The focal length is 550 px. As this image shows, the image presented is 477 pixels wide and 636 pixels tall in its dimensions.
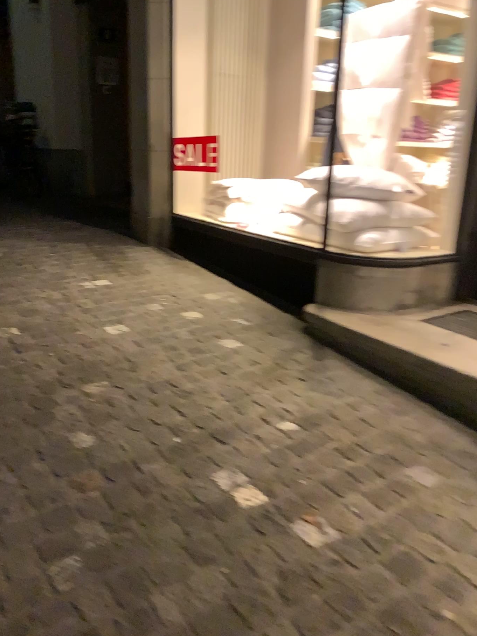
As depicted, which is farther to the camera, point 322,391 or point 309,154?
point 309,154

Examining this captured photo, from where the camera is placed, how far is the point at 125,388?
7.64ft

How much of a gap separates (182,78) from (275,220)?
1.55 meters

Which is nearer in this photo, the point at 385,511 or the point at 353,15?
the point at 385,511

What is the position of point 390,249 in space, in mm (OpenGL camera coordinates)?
(849, 383, -3079)

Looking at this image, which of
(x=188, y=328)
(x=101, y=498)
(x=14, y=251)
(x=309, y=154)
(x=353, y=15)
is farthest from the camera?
(x=309, y=154)

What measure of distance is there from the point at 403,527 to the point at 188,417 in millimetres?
880

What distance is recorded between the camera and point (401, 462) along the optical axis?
1943 millimetres

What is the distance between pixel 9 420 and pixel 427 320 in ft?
6.62

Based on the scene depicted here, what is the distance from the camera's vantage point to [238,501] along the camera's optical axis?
1704 mm

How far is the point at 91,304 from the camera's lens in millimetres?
3208

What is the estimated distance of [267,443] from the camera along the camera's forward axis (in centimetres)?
201

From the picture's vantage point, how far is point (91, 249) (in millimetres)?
4355

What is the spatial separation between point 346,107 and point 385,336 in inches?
78.3

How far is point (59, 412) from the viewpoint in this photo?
2.13 meters

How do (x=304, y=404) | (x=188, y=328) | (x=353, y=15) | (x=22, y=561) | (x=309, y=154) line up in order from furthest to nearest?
1. (x=309, y=154)
2. (x=353, y=15)
3. (x=188, y=328)
4. (x=304, y=404)
5. (x=22, y=561)

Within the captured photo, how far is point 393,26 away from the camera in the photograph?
3443 mm

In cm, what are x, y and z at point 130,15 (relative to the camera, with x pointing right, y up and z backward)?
(-86, 241, -435)

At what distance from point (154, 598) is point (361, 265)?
205cm

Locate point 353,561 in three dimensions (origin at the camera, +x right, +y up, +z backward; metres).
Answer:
(0.31, -0.66, -1.51)

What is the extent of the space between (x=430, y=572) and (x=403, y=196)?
2204 millimetres

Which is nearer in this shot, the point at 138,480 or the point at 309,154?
the point at 138,480

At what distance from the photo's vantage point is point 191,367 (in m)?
2.55
